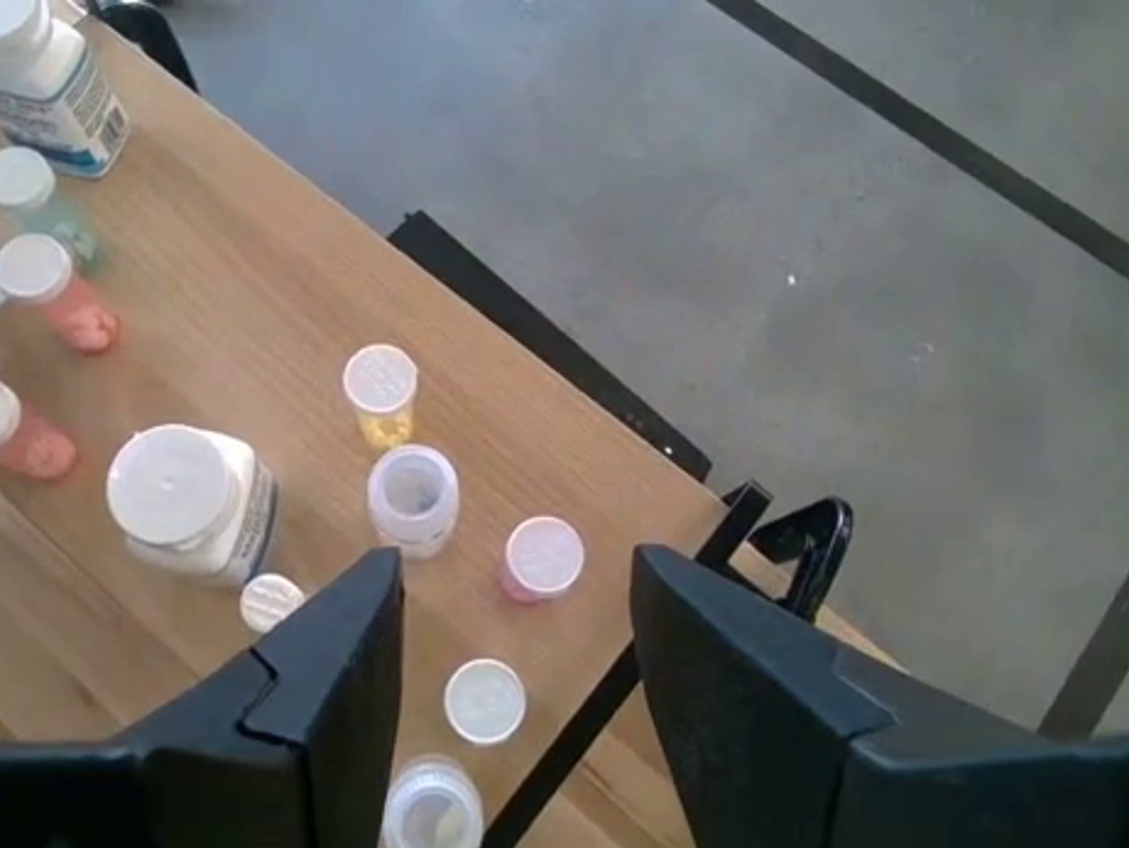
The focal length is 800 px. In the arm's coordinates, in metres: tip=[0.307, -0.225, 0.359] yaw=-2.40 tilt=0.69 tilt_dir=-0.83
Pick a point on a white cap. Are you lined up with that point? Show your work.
White cap: at (483, 694)
Going straight down, the gripper lands at: (485, 662)
Gap right in the image ≈ -0.001 m
Gap up in the image ≈ -0.011 m
Image right, in the arm's axes = (cos(yaw), sin(yaw)) = (cos(-2.40), sin(-2.40)) = (-0.737, -0.675)
Image up, in the arm's axes = (-sin(yaw), cos(yaw)) = (0.675, -0.737)
Move = gap right × image right + gap up × image up = -0.001 × (-0.737, -0.675) + (-0.011) × (0.675, -0.737) = (-0.007, 0.009) m
Goal = tip + move = (0.307, -0.225) + (-0.007, 0.009) = (0.300, -0.216) m
Distance to move = √((-0.007)² + 0.009²) = 0.011 m
Lined up (within 0.02 m)? 0.011 < 0.02, so yes
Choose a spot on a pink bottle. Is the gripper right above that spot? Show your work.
Pink bottle: at (37, 280)
Going straight down, the gripper lands at: (485, 662)
Gap right in the image ≈ -0.168 m
Gap up in the image ≈ 0.136 m
Image right, in the arm's axes = (cos(yaw), sin(yaw)) = (cos(-2.40), sin(-2.40)) = (-0.737, -0.675)
Image up, in the arm's axes = (-sin(yaw), cos(yaw)) = (0.675, -0.737)
Move = gap right × image right + gap up × image up = -0.168 × (-0.737, -0.675) + 0.136 × (0.675, -0.737) = (0.216, 0.013) m
Goal = tip + move = (0.307, -0.225) + (0.216, 0.013) = (0.523, -0.212) m
Distance to move = √(0.216² + 0.013²) = 0.216 m
Lined up (within 0.02 m)? 0.216 ≥ 0.02, so no
